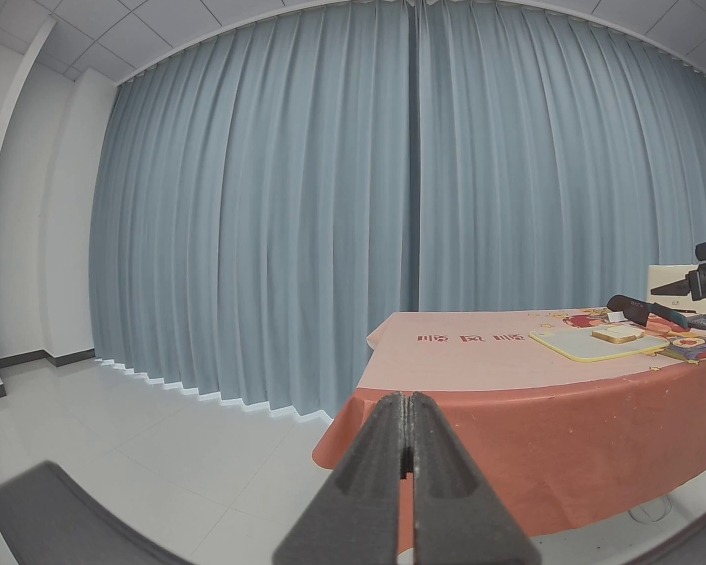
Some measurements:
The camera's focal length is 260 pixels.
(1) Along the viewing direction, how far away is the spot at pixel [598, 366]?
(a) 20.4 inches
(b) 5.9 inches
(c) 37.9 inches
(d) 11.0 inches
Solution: (d) 11.0 inches
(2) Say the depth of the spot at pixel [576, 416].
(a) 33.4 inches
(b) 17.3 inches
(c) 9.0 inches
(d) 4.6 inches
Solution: (c) 9.0 inches
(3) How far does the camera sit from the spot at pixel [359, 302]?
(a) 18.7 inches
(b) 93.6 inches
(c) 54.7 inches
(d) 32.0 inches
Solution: (c) 54.7 inches
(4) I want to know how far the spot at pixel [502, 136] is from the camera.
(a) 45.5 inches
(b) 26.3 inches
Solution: (a) 45.5 inches
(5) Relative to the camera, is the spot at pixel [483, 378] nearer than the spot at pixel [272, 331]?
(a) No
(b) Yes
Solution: (b) Yes
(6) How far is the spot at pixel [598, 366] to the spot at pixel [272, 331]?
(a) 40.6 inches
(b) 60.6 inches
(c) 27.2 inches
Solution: (b) 60.6 inches
